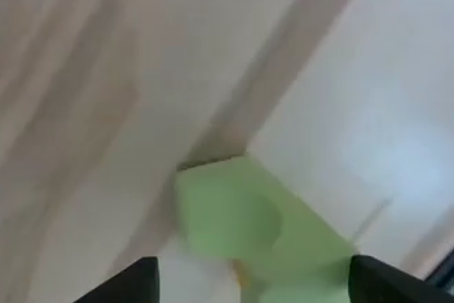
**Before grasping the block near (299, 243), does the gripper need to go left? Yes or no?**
no

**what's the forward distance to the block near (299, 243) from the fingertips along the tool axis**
10 millimetres

